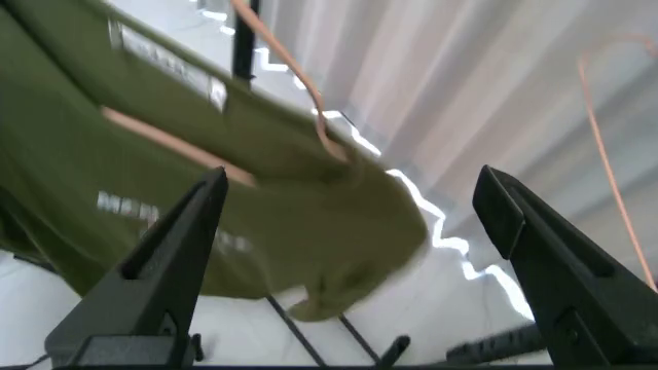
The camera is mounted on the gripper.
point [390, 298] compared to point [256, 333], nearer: point [256, 333]
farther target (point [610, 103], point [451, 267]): point [451, 267]
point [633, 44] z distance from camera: 76.8 cm
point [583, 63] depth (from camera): 84.9 cm
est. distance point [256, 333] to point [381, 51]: 108.7 cm
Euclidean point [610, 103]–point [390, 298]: 85.7 cm
